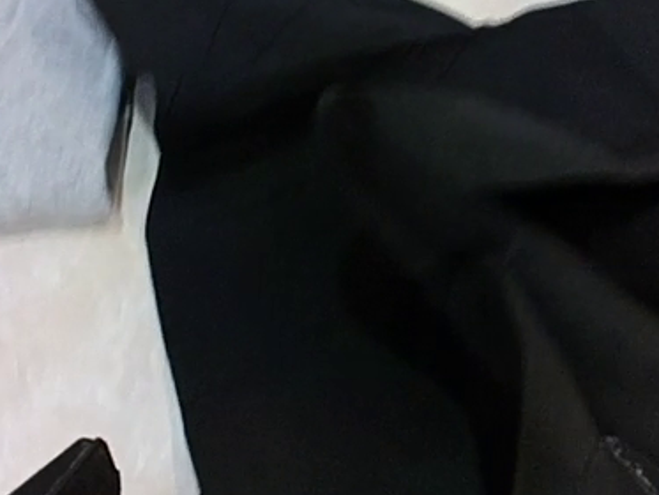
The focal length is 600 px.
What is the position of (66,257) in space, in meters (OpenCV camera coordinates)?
(-0.138, 0.008, 0.297)

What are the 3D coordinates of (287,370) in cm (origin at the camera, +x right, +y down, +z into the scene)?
(-1.8, 5.3, 25.5)

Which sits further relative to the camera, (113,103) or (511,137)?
(113,103)

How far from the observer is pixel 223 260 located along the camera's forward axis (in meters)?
0.279

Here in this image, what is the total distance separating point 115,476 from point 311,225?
189 mm

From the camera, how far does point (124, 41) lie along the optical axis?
27.3 centimetres

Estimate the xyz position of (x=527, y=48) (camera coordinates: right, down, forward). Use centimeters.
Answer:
(10.9, -10.8, 30.5)

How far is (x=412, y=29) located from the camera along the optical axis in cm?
29.5

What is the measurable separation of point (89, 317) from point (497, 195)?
0.208 m

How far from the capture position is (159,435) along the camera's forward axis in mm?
257

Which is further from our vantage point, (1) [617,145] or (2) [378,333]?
(1) [617,145]

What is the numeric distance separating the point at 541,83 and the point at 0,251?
310mm

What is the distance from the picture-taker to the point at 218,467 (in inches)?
9.36

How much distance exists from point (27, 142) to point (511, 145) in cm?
25.4

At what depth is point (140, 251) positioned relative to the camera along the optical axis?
293mm

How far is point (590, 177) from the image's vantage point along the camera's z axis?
16.5cm

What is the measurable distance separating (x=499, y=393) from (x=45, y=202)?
0.770 ft

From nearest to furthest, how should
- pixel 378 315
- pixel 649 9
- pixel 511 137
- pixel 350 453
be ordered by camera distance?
pixel 511 137
pixel 350 453
pixel 378 315
pixel 649 9

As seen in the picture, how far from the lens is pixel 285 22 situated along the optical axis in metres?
0.287

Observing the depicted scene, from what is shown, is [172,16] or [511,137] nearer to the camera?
[511,137]

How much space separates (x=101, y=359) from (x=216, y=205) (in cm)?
9.4

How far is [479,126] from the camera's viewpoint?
0.575 feet

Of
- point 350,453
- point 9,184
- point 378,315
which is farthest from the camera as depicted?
point 9,184
